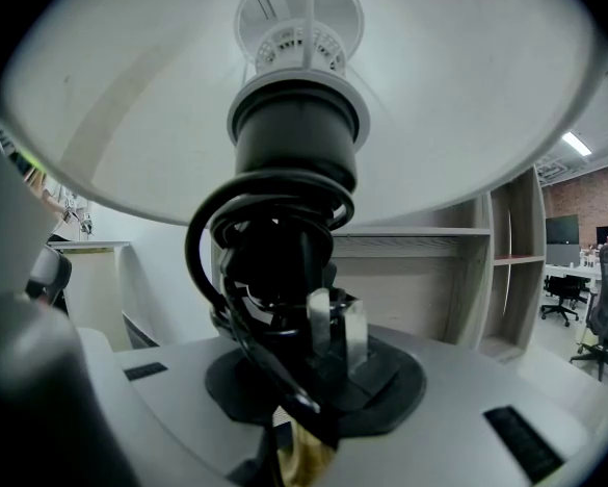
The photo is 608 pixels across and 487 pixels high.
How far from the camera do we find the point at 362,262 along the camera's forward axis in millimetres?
396

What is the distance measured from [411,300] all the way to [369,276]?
13.9 cm

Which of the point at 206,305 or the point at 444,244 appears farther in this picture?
the point at 206,305

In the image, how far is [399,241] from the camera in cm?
35.9

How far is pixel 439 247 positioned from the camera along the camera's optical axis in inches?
13.05

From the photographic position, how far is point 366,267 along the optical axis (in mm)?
394

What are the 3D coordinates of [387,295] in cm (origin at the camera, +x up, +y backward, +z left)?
(-14.0, -38.0, -22.4)

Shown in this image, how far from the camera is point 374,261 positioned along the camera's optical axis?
0.39 m

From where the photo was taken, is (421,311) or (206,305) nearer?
(421,311)

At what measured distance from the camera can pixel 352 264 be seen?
402 mm

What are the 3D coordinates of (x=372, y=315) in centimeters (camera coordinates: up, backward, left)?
(-20.2, -38.8, -18.8)

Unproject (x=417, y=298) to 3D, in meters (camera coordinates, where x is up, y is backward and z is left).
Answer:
(-0.151, -0.355, -0.308)

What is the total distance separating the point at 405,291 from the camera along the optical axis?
365 mm

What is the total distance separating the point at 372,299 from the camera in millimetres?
390

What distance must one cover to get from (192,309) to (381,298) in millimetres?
735

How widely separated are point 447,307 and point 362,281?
27.0 centimetres

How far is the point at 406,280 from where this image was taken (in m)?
0.36

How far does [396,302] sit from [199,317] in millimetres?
745

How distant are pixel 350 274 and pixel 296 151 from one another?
38.9 cm

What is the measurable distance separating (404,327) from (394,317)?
4.6 centimetres
